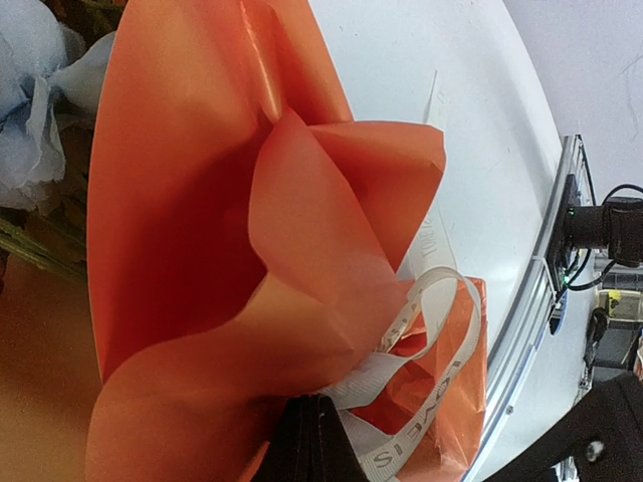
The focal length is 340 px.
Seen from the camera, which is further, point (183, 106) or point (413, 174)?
point (413, 174)

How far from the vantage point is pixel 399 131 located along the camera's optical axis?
4.32 inches

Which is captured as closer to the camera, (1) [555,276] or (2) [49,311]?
(2) [49,311]

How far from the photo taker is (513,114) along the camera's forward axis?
34.2cm

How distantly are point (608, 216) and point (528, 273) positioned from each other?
0.524 ft

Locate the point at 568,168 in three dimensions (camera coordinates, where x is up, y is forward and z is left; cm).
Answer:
(10.8, 44.4, -41.6)

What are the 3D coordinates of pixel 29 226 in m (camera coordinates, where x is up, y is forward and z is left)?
(0.003, 0.102, 0.110)

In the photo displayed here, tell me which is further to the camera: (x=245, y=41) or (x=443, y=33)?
(x=443, y=33)

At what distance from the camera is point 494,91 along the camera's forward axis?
1.029 ft

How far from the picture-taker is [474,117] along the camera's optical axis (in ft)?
0.931

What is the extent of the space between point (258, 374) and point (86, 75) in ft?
0.295

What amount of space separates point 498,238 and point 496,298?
0.060 meters

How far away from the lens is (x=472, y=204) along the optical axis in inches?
10.84

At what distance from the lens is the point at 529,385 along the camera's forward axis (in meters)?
0.354

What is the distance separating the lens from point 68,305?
0.116 m

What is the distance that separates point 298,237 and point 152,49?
6.2 cm

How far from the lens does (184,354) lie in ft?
0.231

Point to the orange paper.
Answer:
(202,201)
